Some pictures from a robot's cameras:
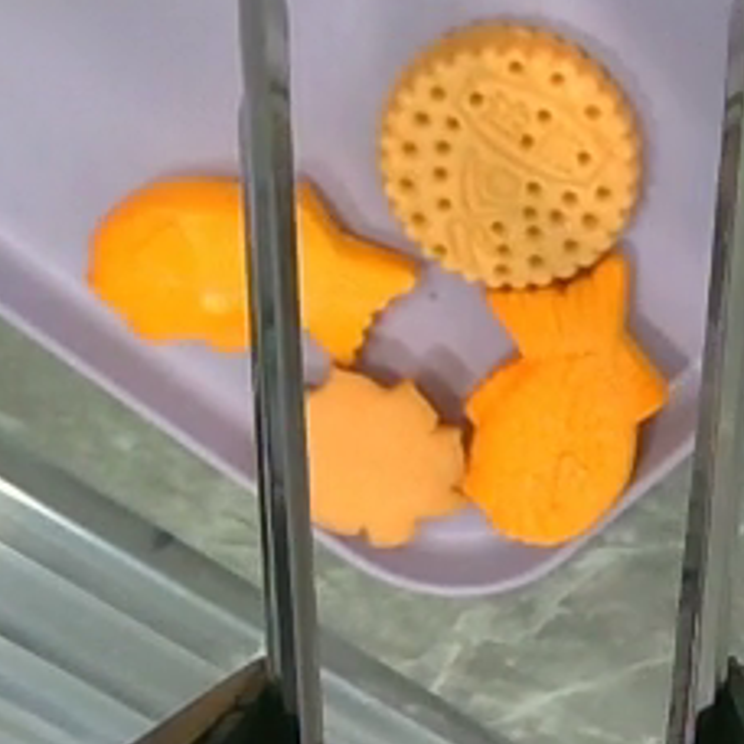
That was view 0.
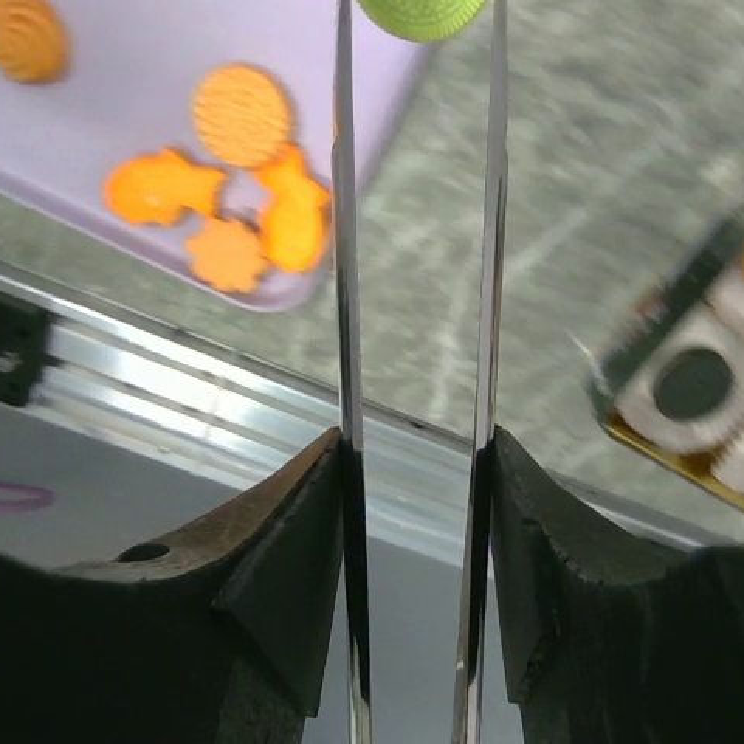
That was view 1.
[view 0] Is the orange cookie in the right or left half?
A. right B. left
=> A.
